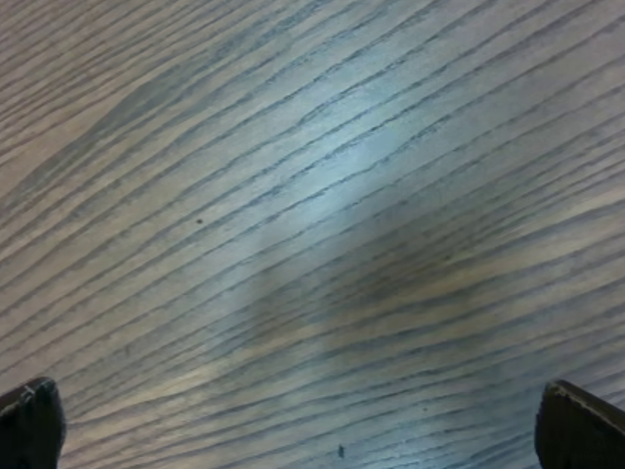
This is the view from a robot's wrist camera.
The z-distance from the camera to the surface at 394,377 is 7.8 in.
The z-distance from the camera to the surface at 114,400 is 8.4 in.
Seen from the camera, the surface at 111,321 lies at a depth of 8.4 in.
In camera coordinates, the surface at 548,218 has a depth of 7.3 in.
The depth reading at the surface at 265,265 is 7.9 in.
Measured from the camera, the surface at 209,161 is 7.9 in away.
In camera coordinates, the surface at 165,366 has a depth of 8.3 in.
